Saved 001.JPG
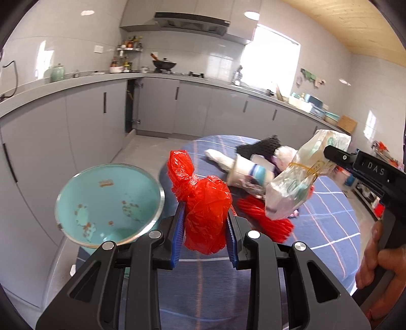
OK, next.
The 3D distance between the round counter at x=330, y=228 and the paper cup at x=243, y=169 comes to 26.3 cm.
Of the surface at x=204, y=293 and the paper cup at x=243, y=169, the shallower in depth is the surface at x=204, y=293.
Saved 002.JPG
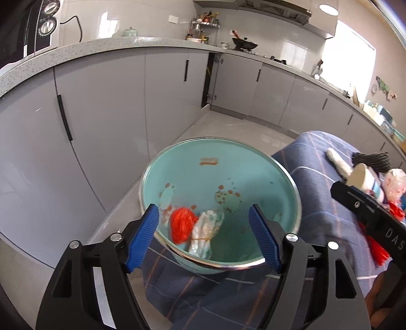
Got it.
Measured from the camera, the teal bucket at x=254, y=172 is 29.0 cm away.
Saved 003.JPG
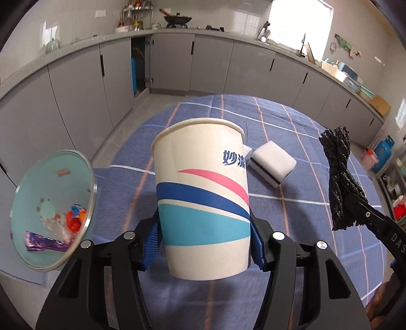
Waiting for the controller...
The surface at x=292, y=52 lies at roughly 145.4 cm from the camera.
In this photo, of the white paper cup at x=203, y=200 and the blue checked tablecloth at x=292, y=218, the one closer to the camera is the white paper cup.
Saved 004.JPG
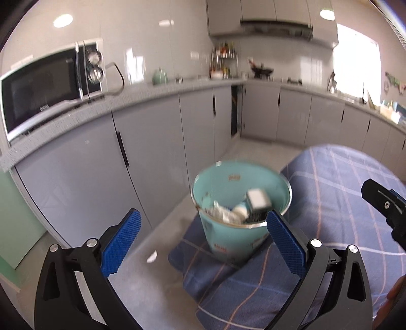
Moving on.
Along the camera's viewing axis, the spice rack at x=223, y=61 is 203.7 cm out.
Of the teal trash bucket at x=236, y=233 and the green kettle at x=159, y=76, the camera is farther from the green kettle.
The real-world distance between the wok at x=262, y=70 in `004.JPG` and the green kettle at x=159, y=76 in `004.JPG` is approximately 125.7 cm.
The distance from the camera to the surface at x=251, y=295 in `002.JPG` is 14.7 cm.
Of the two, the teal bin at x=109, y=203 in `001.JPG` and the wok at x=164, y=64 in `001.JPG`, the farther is the wok.
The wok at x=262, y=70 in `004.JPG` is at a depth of 156.6 cm.
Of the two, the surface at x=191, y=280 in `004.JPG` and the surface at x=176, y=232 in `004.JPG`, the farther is the surface at x=176, y=232 in `004.JPG`.
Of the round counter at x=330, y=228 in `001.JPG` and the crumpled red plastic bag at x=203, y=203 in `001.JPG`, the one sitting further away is the round counter.
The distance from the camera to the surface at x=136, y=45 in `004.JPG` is 91.1 cm.
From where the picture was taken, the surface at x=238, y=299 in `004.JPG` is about 20.0 cm away.
